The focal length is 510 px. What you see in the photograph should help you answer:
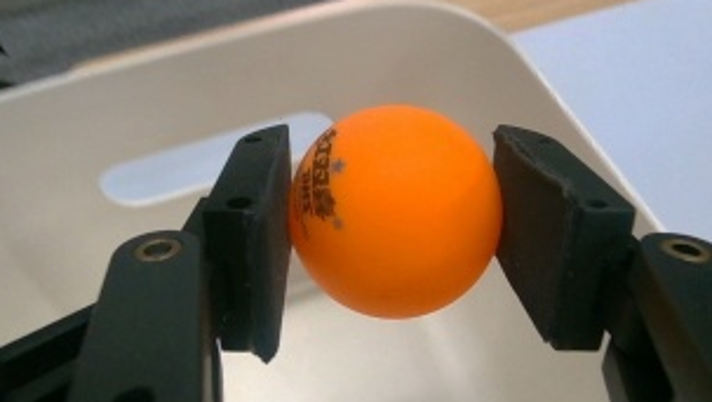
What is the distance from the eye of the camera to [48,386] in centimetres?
6.8

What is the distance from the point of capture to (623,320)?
79 millimetres

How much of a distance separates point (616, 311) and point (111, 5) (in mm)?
1635

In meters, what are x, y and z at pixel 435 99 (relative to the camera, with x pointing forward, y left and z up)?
(0.171, -0.027, 0.034)

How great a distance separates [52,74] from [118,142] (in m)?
1.378

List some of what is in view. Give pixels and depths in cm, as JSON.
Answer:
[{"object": "orange ball", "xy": [395, 212], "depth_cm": 9.2}]

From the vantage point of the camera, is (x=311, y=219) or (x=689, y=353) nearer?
(x=689, y=353)

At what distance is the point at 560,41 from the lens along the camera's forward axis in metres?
0.350

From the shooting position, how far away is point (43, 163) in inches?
6.19

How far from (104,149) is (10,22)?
1.593 metres

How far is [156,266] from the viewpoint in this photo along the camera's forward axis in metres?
0.072

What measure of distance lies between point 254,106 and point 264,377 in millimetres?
133

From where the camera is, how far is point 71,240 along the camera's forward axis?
0.602ft

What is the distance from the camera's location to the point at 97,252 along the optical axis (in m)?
0.194

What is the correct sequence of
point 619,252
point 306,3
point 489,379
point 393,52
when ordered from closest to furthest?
point 619,252
point 393,52
point 489,379
point 306,3

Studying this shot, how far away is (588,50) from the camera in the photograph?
0.344 metres

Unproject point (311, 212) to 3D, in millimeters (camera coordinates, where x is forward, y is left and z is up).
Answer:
(98, 9, -2)

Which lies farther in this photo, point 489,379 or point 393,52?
point 489,379
